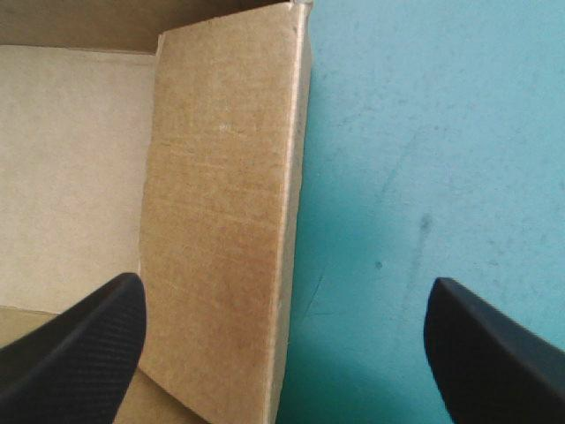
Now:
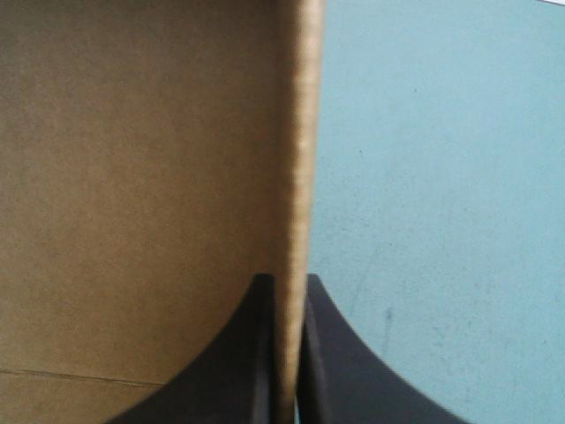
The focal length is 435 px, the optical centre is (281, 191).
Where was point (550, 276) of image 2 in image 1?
out of view
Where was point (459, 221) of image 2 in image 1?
[550, 89]
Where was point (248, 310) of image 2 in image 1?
on the gripper
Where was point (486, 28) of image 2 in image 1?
out of view
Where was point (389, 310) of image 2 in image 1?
[425, 219]
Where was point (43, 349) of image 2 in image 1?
out of view
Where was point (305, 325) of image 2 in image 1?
on the gripper
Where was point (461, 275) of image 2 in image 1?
[540, 170]
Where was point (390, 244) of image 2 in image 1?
[436, 127]
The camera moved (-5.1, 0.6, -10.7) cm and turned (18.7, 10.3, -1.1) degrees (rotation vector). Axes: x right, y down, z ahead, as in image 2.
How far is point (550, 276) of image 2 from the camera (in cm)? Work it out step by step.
Match in image 1: out of view, so can't triangulate
Depth by eye: about 38.5 cm
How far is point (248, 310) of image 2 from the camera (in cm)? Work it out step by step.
Match in image 1: it moves with the camera, so can't triangulate
Depth by eye: about 9.7 cm
